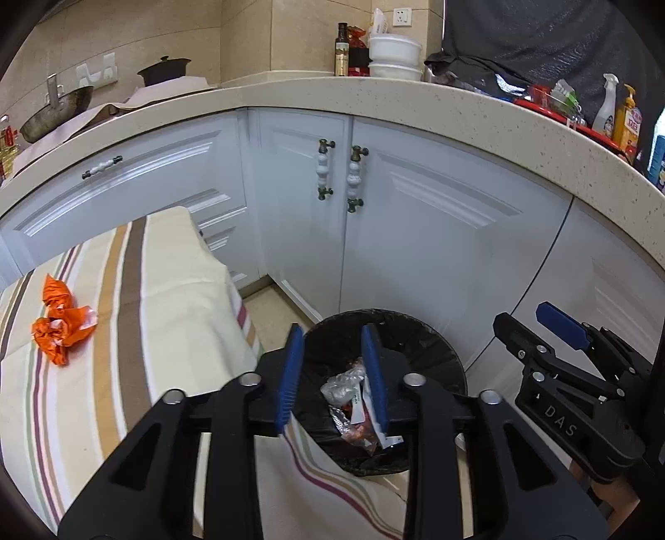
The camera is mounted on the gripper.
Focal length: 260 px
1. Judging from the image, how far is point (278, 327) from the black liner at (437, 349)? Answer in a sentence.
Taking depth into account, point (278, 327) and the black liner at (437, 349) are 64.5 centimetres apart.
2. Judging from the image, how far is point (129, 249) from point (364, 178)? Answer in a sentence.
Taking depth into account, point (129, 249) and point (364, 178) are 36.8 centimetres apart.
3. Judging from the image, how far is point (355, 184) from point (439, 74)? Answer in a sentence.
Taking depth into account, point (355, 184) and point (439, 74) are 59.1 centimetres apart.
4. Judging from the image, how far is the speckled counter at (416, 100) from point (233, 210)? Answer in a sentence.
Taking depth into account, the speckled counter at (416, 100) and point (233, 210) are 63.5 centimetres apart.
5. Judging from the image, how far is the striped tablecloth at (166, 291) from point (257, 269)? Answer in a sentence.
Taking depth into account, the striped tablecloth at (166, 291) and point (257, 269) are 73.8 centimetres apart.
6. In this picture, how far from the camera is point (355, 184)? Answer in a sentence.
The distance from the camera to point (355, 184) is 39.3 centimetres.
